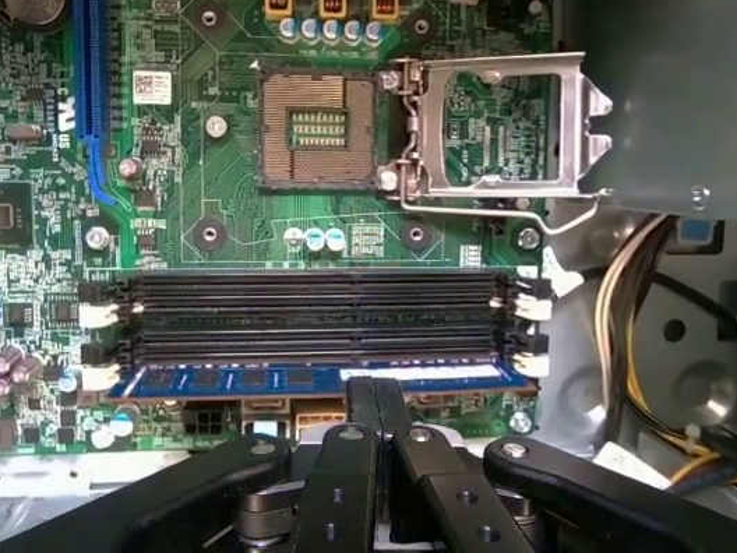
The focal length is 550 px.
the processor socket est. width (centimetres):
4.0
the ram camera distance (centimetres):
18.0
